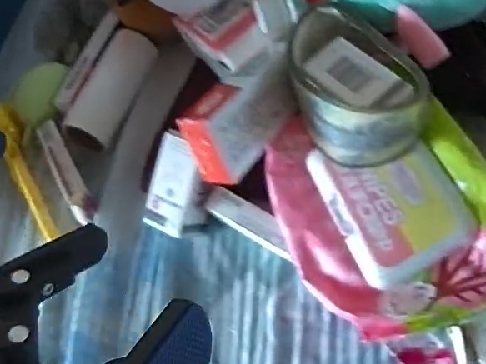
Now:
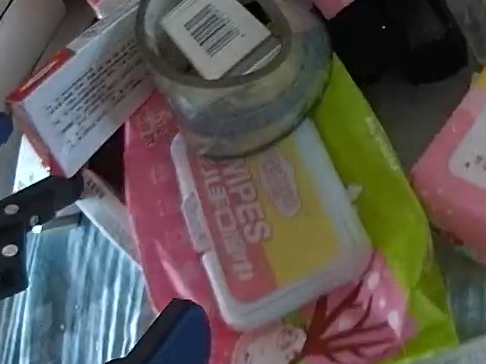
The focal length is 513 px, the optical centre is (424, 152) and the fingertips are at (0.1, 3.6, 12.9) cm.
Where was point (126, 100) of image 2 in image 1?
[271, 127]
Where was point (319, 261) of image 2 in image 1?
[440, 235]
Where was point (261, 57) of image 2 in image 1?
[398, 94]
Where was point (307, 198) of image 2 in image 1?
[428, 192]
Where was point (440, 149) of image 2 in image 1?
out of view
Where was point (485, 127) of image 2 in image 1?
out of view
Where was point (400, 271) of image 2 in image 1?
out of view
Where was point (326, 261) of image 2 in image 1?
[445, 235]
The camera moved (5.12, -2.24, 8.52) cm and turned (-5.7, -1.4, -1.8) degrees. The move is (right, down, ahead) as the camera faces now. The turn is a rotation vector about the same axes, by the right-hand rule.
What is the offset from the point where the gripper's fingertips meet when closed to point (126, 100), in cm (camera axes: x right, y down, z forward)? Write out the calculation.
In image 1: (271, 127)
Lens distortion: too large to triangulate
Estimated depth ≈ 19.5 cm
Right of the camera ≈ -12.9 cm
Down from the camera ≈ -2.2 cm
From the fingertips = (right, down, depth) - fingertips = (-12.9, -2.2, 19.5) - (0.1, 3.6, 12.9) = (-13.0, -5.8, 6.6) cm
Would the fingertips close on that exact spot? no
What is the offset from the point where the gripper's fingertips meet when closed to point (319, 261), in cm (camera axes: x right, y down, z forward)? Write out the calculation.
In image 1: (440, 235)
Lens distortion: small
Without the rotation = (440, 235) rotated by (5.7, 1.4, 1.8) degrees = (451, 184)
Shift in x = 451 - 319 = 132 px
Pixels from centre = 451 - 424 = 27 px
Depth = (focal length * move right - pixels from centre * move ahead) / shift = (513 * 5.12 - 27 * 8.52) / 132 = (2626.56 - 230.04) / 132 = 2396.52 / 132 = 18.2 cm
Right of the camera ≈ -3.8 cm
Down from the camera ≈ 4.0 cm
From the fingertips = (right, down, depth) - fingertips = (-3.8, 4.0, 18.2) - (0.1, 3.6, 12.9) = (-3.9, 0.4, 5.3) cm
Would the fingertips close on that exact spot? no
